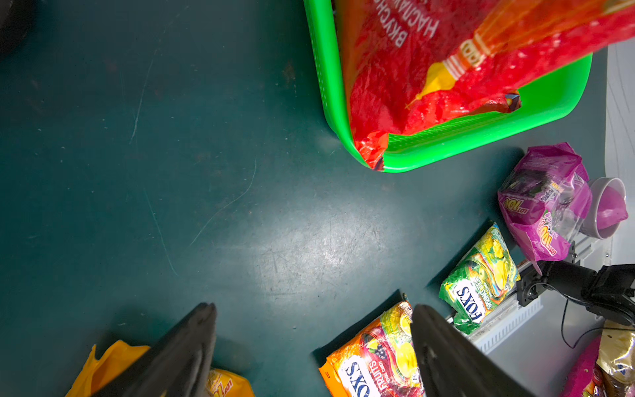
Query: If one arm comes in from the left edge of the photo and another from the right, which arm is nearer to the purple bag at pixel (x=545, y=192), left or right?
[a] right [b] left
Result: [a] right
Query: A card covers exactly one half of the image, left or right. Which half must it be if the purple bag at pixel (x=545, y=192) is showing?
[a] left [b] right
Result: [a] left
